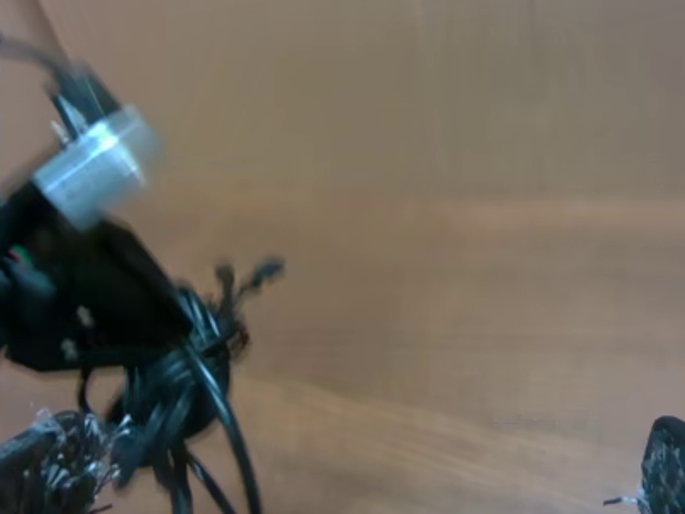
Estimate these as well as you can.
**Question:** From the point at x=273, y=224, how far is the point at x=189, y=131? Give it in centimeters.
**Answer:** 25.9

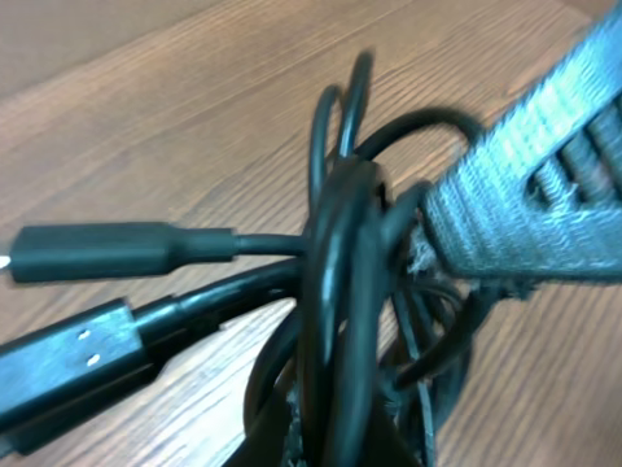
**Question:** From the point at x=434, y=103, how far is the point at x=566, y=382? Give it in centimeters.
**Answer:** 33.1

